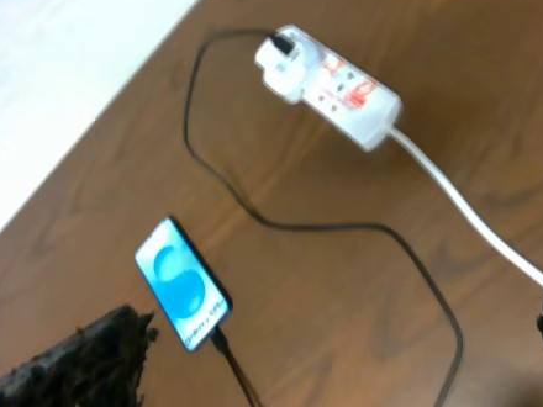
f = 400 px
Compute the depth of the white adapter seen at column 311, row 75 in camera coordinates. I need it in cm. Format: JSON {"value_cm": 44.7}
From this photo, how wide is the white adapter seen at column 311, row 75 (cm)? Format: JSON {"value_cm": 6.6}
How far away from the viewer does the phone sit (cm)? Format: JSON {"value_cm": 45.8}
